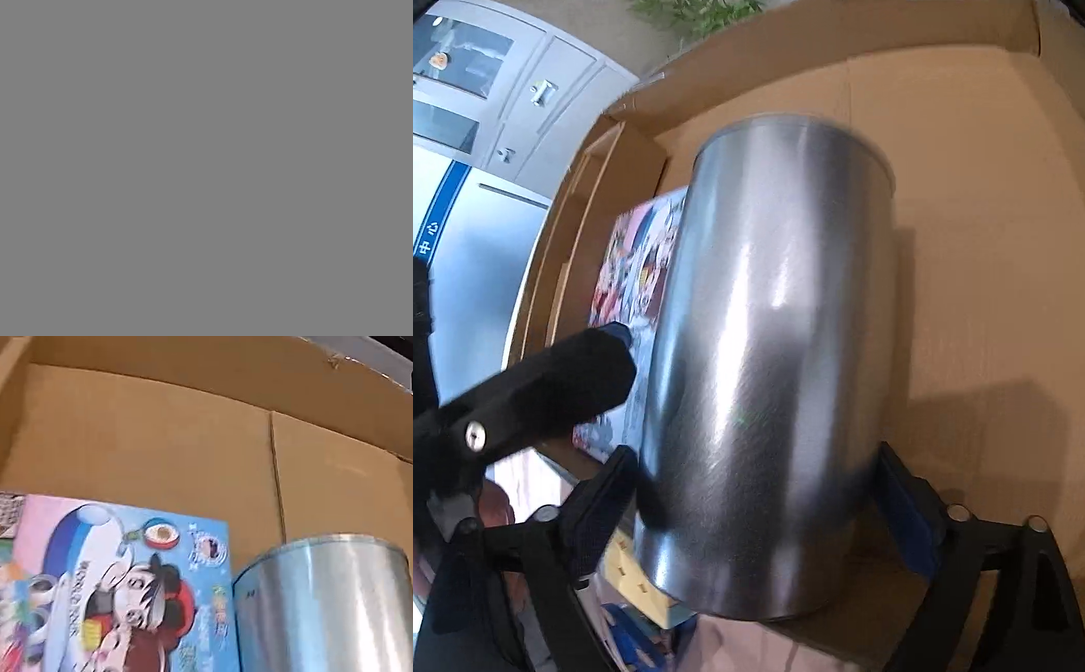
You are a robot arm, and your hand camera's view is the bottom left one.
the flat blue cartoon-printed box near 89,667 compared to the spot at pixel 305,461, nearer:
The flat blue cartoon-printed box near 89,667.
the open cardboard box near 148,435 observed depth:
254 millimetres.
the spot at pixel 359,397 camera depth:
298 millimetres.
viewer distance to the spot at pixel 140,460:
240 millimetres.
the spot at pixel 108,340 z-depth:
259 millimetres.
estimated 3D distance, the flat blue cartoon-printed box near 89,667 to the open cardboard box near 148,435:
158 millimetres.
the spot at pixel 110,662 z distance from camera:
135 millimetres.
